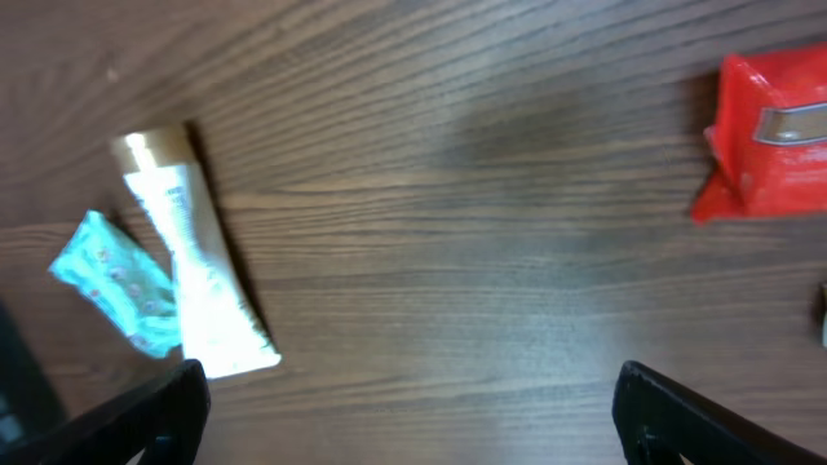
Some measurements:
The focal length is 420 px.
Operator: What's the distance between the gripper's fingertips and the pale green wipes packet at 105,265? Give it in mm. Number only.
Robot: 352
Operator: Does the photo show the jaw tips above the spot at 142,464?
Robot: yes
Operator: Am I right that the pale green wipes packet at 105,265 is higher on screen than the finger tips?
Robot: yes
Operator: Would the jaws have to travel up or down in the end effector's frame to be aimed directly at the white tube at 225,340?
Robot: down
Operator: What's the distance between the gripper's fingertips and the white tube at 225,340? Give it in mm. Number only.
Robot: 288
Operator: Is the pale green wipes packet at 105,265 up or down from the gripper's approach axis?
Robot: down
